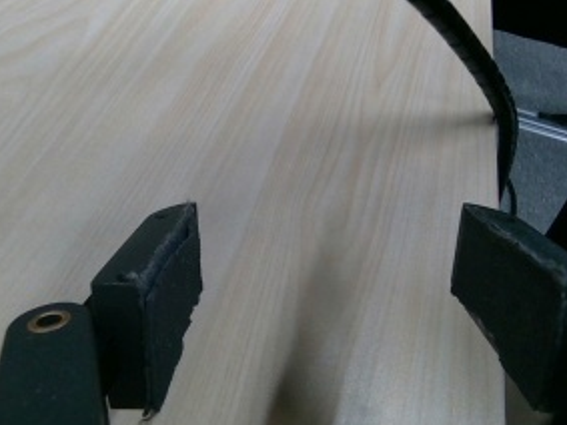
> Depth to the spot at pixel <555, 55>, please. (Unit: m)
1.530 m
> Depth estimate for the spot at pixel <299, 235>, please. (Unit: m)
0.178 m
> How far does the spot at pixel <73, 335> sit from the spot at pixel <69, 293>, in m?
0.100 m
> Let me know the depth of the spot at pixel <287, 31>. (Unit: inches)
10.2 in
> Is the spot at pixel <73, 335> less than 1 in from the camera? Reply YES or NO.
NO
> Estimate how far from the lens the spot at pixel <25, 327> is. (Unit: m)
0.066 m
